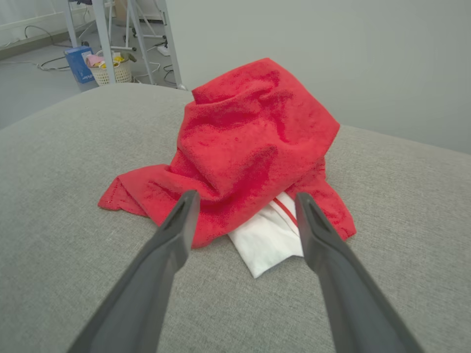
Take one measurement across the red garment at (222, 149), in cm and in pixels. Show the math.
Real size ≈ 14.3 cm
Edge pixels: (218, 76), (227, 232)
Size in pixels = √((227 - 218)² + (232 - 76)²) = 156 px
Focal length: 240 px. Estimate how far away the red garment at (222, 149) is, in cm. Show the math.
Depth = focal length × real size / size in pixels = 240 × 14.3 / 156 = 22.0 cm
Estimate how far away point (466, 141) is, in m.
0.463
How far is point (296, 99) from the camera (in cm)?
21.1
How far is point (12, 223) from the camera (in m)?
0.254
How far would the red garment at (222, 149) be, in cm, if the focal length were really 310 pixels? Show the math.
Depth = focal length × real size / size in pixels = 310 × 14.3 / 156 = 28.4 cm
